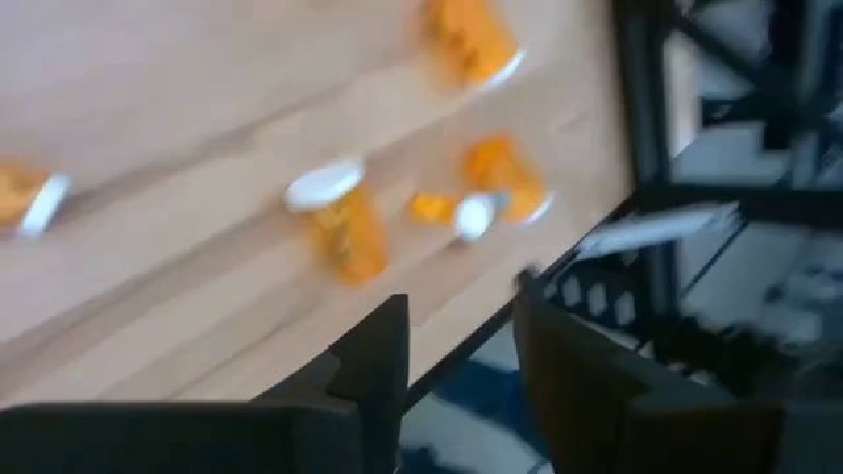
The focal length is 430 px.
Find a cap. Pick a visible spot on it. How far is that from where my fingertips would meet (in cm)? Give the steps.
Where the fingertips would meet: at (464, 315), depth ~ 11.0 cm
Cap: at (476, 210), depth ~ 27.3 cm
Ahead = object depth - fingertip depth = 27.3 - 11.0 = 16.3 cm
Right of the fingertips ~ 2.3 cm
Down from the fingertips ~ -3.9 cm
Total distance = sqrt(ahead**2 + right**2 + down**2) = sqrt(16.3**2 + 2.3**2 + (-3.9)**2) = 16.9 cm
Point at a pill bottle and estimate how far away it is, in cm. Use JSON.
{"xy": [326, 195], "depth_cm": 23.7}
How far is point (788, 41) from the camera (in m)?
0.619
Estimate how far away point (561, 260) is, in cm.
44.6
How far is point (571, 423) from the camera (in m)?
0.074
